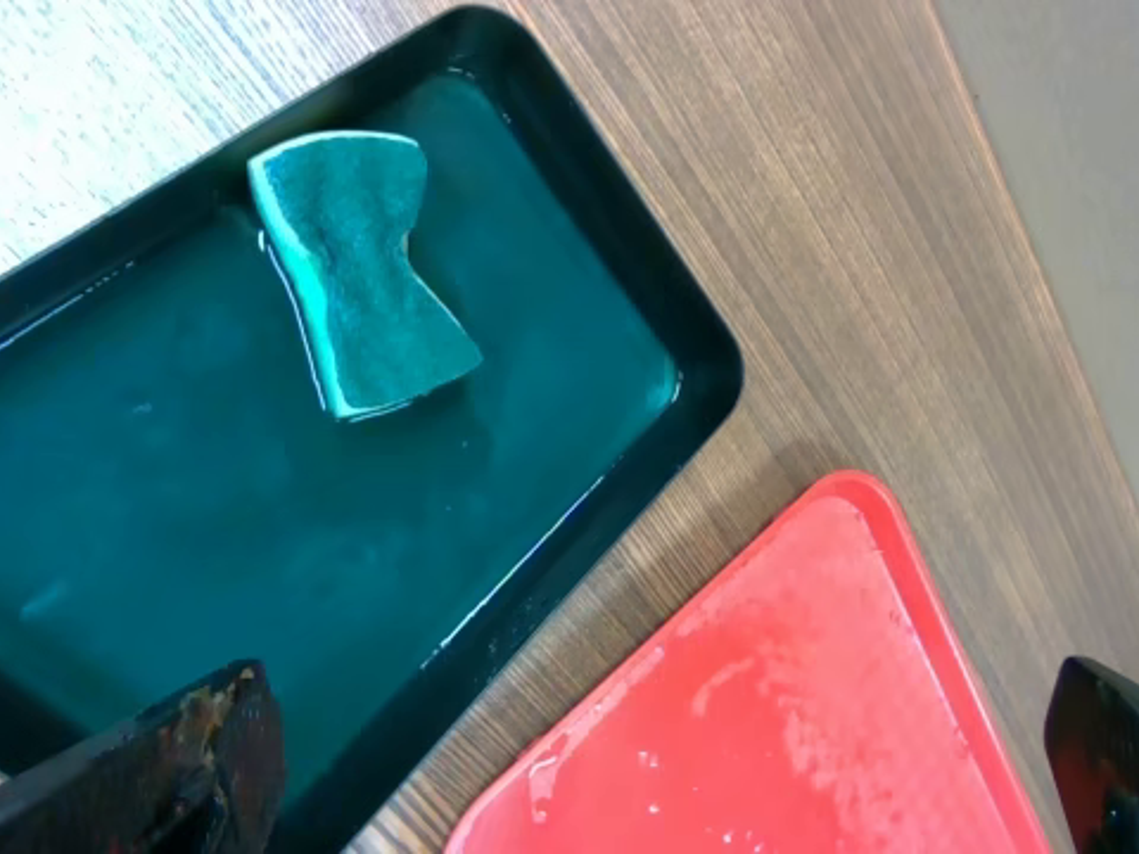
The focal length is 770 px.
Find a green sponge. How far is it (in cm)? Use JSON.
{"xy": [368, 309], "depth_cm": 25.8}
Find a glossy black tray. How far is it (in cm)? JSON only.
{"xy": [143, 523], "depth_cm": 24.4}
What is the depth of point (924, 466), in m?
0.47
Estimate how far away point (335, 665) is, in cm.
27.6
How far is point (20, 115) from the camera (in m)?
0.23
